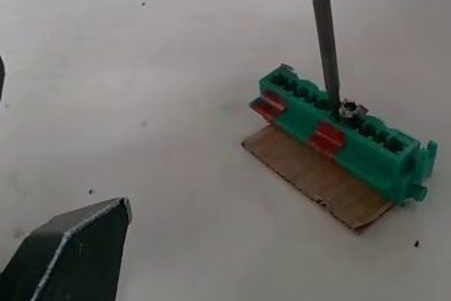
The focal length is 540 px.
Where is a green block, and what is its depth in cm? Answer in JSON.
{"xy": [385, 157], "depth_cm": 12.0}
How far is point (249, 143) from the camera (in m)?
0.143
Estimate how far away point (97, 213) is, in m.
0.087
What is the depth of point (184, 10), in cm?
19.3
